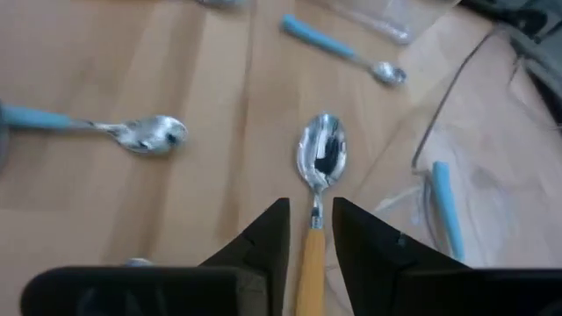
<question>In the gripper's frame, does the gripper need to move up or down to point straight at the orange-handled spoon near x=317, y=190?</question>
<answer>down</answer>
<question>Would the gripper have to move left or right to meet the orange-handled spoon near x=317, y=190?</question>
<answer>right</answer>
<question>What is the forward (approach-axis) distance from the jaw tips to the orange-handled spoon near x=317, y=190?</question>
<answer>101 millimetres</answer>
